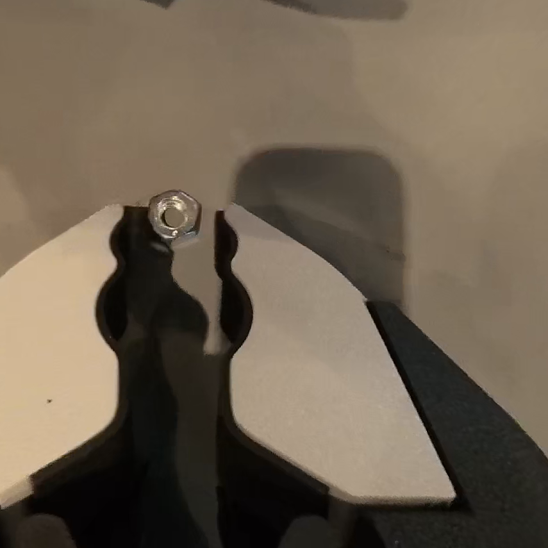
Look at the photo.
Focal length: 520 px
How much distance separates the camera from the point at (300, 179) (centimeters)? I'd estimate 15.3 centimeters.
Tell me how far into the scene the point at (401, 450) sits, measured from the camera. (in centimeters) 7.2 centimeters.
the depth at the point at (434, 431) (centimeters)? Looks like 7.6 centimeters.
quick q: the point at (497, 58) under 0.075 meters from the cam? No
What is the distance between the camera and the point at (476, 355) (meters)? Maybe 0.150 meters.
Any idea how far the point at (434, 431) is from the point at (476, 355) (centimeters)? Roughly 8.0 centimeters.
